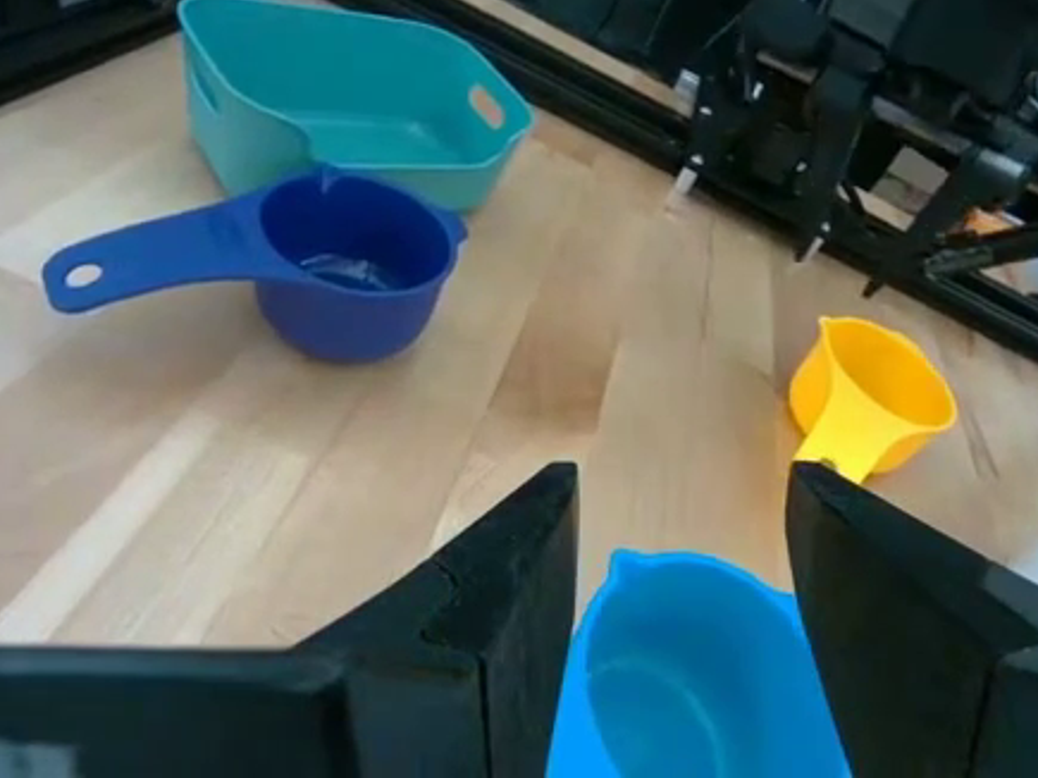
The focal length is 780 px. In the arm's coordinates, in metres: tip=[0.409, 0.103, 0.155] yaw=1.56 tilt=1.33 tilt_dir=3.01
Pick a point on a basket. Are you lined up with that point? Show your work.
Basket: pixel (246, 120)
Spot straight below the gripper: below the image
Error right in the image ~ -0.135 m
Error up in the image ~ 0.235 m
Image right, in the arm's axes = (cos(yaw), sin(yaw)) = (cos(1.56), sin(1.56)) = (0.011, 1.000)
Image up, in the arm's axes = (-sin(yaw), cos(yaw)) = (-1.000, 0.011)
Move = error right * image right + error up * image up = -0.135 * (0.011, 1.000) + 0.235 * (-1.000, 0.011) = (-0.236, -0.132) m
Target = tip + move = (0.409, 0.103) + (-0.236, -0.132) = (0.173, -0.029) m
Distance to move = sqrt((-0.236)**2 + (-0.132)**2) = 0.270 m
Lined up (within 0.02 m)? 0.270 >= 0.02, so no
